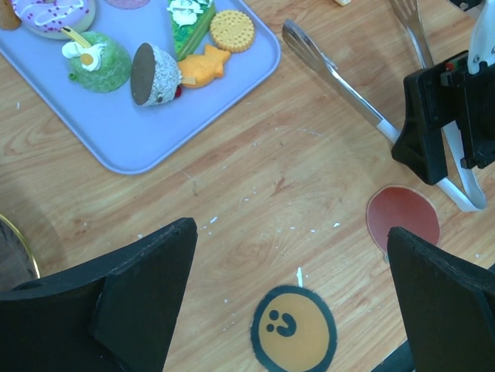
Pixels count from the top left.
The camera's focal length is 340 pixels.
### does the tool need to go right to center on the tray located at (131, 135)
No

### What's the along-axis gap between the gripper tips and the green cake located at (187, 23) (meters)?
Approx. 0.252 meters.

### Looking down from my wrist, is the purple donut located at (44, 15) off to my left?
Yes

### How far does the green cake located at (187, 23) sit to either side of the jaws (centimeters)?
Roughly 10.8 centimeters to the left for the green cake located at (187, 23).

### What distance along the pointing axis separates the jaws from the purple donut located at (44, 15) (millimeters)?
237 millimeters ahead.

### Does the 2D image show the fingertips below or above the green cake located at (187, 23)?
The fingertips appear below the green cake located at (187, 23) in the 2D image.

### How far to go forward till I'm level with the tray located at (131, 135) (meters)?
0.169 meters or so.

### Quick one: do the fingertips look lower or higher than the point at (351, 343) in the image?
In the image, the fingertips appear higher than the point at (351, 343).

